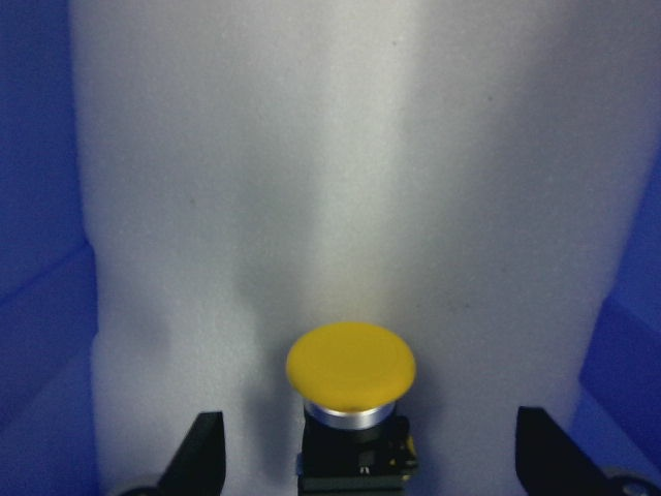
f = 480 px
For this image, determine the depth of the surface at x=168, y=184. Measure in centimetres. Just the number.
14.9
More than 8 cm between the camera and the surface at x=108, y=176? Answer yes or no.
yes
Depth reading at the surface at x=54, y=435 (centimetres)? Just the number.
14.7
